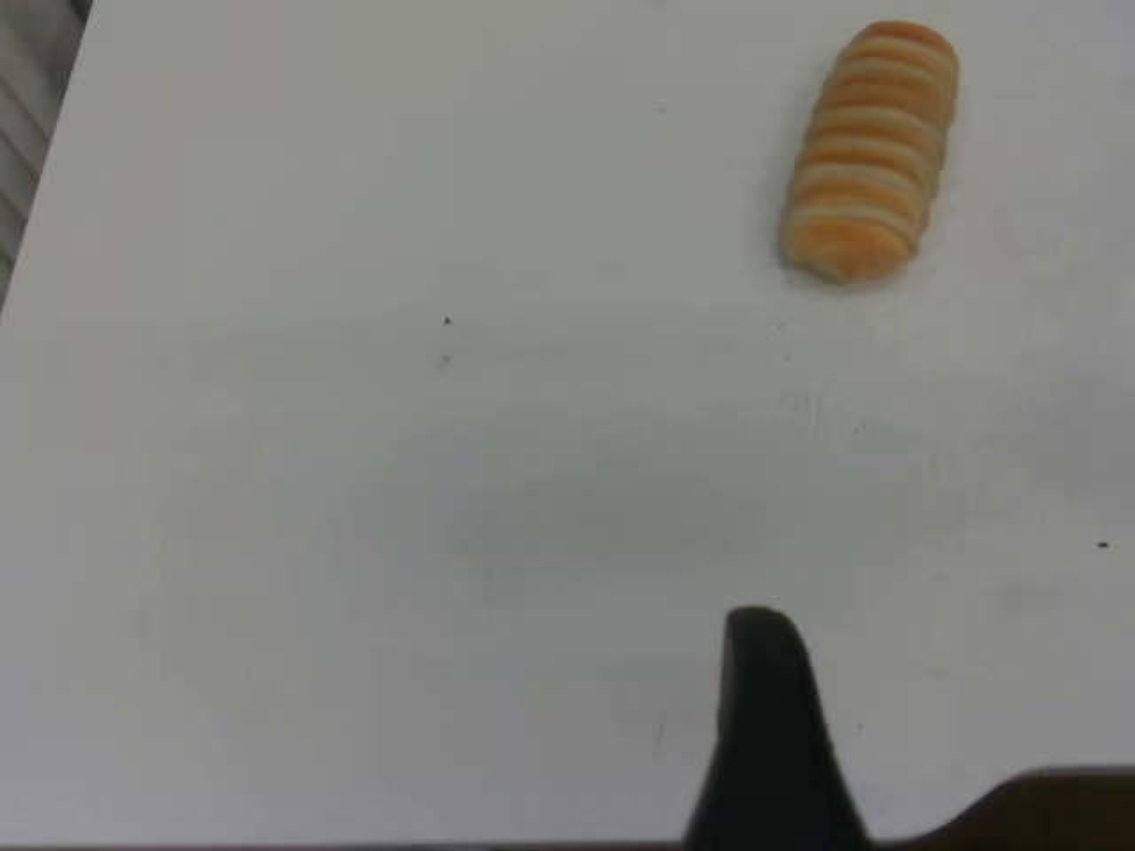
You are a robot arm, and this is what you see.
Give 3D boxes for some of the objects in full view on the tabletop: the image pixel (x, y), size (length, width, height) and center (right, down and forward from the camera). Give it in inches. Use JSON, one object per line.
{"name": "brown bread roll", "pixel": [862, 190], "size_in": [5.5, 2.4, 1.6], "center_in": [5.7, -5.1, 20.5]}

